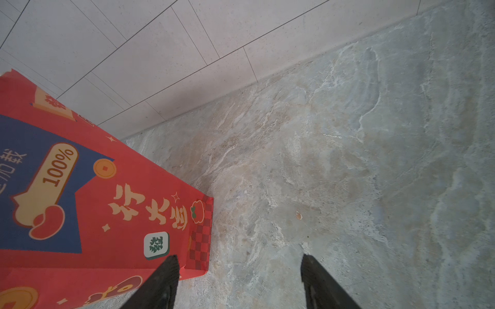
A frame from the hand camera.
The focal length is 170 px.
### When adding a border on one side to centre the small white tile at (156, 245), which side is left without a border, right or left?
Right.

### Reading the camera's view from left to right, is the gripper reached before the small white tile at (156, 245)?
No.

